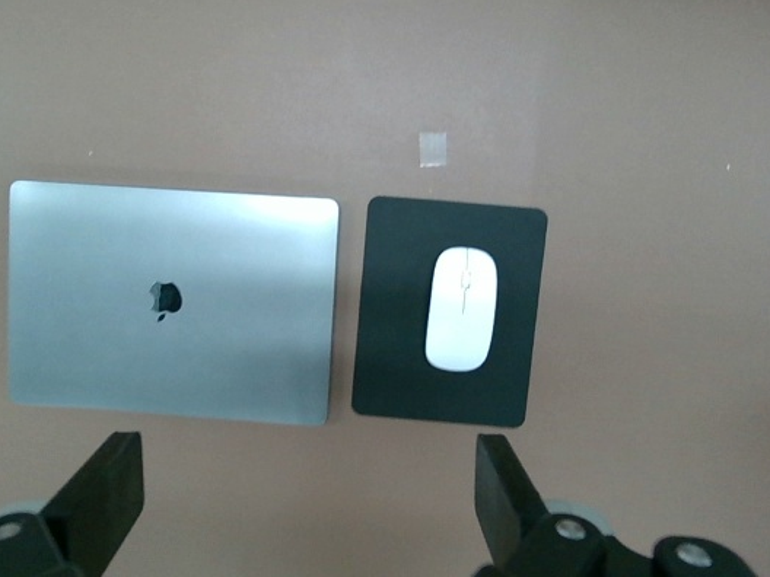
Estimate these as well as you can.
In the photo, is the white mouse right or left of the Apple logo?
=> right
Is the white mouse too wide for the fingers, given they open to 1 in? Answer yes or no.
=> yes
